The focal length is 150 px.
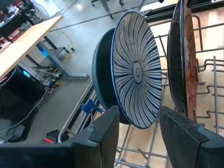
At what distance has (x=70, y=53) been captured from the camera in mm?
2909

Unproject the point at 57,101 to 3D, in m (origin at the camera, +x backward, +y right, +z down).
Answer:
(-2.138, -0.737, 0.247)

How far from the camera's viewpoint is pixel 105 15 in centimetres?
327.5

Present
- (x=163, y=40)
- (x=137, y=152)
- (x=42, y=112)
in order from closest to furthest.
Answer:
(x=137, y=152) → (x=163, y=40) → (x=42, y=112)

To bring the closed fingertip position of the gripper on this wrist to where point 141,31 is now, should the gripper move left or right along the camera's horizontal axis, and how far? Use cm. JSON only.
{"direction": "right", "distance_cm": 3.8}

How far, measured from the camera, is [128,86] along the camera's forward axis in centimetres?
26.1

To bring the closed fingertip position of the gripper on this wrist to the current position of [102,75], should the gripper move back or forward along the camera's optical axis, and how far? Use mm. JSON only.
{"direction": "forward", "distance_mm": 131}

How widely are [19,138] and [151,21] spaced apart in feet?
6.79

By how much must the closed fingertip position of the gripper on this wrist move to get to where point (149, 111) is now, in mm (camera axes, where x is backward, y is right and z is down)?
(-174, 50, 32)

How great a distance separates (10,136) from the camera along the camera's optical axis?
1.94 meters

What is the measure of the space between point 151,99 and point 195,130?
0.24 meters

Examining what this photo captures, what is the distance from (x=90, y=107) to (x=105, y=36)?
0.541 feet

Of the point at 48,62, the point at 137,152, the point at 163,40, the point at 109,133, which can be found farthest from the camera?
the point at 48,62

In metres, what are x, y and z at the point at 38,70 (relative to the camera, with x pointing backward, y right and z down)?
(-2.905, -1.342, -0.243)

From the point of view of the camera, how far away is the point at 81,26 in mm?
3545

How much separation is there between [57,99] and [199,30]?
210.7 cm

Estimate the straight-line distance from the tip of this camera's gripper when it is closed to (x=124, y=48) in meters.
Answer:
0.16

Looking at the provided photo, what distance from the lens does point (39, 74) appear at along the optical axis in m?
2.84

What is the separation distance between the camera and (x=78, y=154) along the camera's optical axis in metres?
0.04

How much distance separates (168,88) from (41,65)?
2950mm

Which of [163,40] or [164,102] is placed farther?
[163,40]

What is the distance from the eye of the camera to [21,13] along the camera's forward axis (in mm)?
2320

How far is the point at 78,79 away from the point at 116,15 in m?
1.62

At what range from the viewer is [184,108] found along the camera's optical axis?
16.7 centimetres

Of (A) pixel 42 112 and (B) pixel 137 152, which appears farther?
(A) pixel 42 112

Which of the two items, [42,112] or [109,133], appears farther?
[42,112]

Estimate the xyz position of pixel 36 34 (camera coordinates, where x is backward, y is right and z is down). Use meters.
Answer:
(-1.769, -0.832, -0.550)
